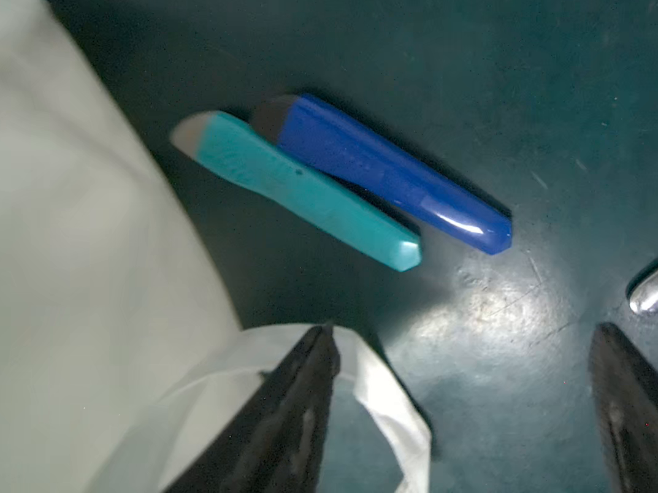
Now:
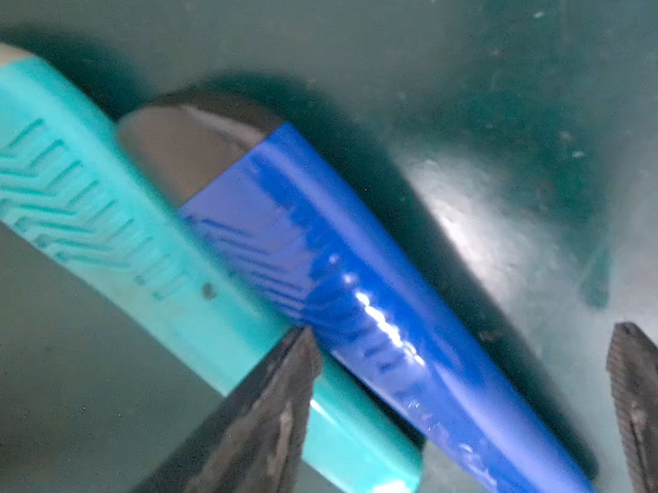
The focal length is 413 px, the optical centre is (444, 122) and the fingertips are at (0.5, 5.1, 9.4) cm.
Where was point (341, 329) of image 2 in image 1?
[345, 163]
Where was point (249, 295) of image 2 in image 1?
[314, 172]
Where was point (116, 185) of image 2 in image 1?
[256, 143]
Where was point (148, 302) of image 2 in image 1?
[278, 187]
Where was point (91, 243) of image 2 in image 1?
[254, 169]
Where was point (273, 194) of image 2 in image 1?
[305, 118]
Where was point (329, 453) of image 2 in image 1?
[357, 235]
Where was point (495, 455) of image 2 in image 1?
[427, 212]
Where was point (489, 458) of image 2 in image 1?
[427, 215]
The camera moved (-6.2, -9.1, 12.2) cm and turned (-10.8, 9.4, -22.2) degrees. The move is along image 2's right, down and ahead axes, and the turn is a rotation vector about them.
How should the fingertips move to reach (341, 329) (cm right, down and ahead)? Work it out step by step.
In image 1: (345, 163)
Lens distortion: small
Corrected for the turn = (345, 163) rotated by (10.8, -9.4, 22.2) degrees = (277, 30)
Parallax in y = 30 − 329 = -299 px
Pixels from centre = 30 − 122 = -92 px
Depth = (focal length × move down − pixels from centre × move ahead) ÷ parallax = (413 × (-9.1) − (-92) × 12.2) ÷ (-299) = (-3758.3 − (-1122.4)) ÷ (-299) = -2635.9 ÷ (-299) = 8.8 cm
Right of the camera ≈ -2.2 cm
Down from the camera ≈ 4.1 cm
From the fingertips = (right, down, depth) − fingertips = (-2.2, 4.1, 8.8) − (0.5, 5.1, 9.4) = (-2.7, -1.0, -0.6) cm
Is that point where the fingertips would close? maybe
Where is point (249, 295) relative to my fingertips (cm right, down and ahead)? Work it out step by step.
In image 1: (314, 172)
Lens distortion: small
Corrected for the turn = (314, 172) rotated by (10.8, -9.4, 22.2) degrees = (240, 26)
Parallax in y = 26 − 295 = -269 px
Pixels from centre = 26 − 122 = -96 px
Depth = (focal length × move down − pixels from centre × move ahead) ÷ parallax = (413 × (-9.1) − (-96) × 12.2) ÷ (-269) = (-3758.3 − (-1171.2)) ÷ (-269) = -2587.1 ÷ (-269) = 9.6 cm
Right of the camera ≈ -4.6 cm
Down from the camera ≈ 3.8 cm
From the fingertips = (right, down, depth) − fingertips = (-4.6, 3.8, 9.6) − (0.5, 5.1, 9.4) = (-5.1, -1.3, 0.2) cm
Is that point where the fingertips would close? no
